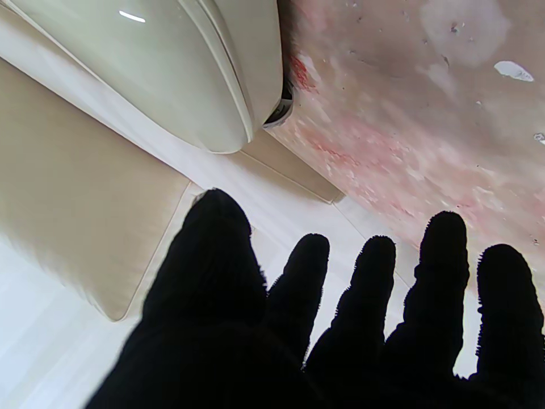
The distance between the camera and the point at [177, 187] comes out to 0.50 m.
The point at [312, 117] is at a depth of 0.32 m.
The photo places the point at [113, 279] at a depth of 0.45 m.
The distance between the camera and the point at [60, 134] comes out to 0.52 m.
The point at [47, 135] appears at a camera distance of 0.52 m.
